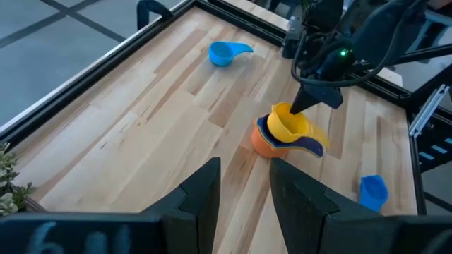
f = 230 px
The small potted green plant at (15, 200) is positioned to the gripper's left.
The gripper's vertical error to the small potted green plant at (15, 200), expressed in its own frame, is 67 mm down.
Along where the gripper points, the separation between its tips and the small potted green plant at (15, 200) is 61 mm.
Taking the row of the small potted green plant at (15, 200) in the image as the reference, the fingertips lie above it.
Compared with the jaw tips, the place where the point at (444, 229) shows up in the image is lower.
